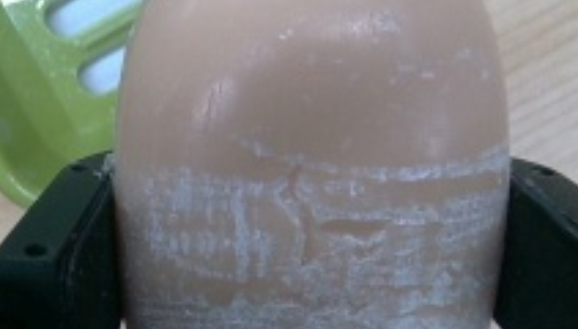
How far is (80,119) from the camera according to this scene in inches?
6.51

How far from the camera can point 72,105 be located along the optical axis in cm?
16.5

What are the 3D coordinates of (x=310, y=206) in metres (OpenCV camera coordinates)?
(0.002, 0.005, 0.068)

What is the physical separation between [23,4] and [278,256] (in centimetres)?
12.7

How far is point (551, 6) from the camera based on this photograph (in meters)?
0.18

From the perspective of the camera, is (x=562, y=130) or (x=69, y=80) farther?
(x=562, y=130)

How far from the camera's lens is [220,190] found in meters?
0.07

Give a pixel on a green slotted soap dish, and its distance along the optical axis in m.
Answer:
(4, 9), 0.157 m

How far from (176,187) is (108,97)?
0.352ft

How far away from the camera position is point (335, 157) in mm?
68

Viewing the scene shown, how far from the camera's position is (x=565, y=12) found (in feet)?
0.59

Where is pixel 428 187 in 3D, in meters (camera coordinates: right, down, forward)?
(0.016, 0.003, 0.071)

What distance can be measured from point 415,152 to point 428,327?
2.2 centimetres

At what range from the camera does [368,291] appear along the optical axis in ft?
0.23

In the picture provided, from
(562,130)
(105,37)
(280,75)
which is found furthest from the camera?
(562,130)

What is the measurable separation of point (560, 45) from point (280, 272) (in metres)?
0.14

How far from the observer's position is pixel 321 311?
71 millimetres

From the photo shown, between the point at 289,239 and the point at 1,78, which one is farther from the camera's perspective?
the point at 1,78
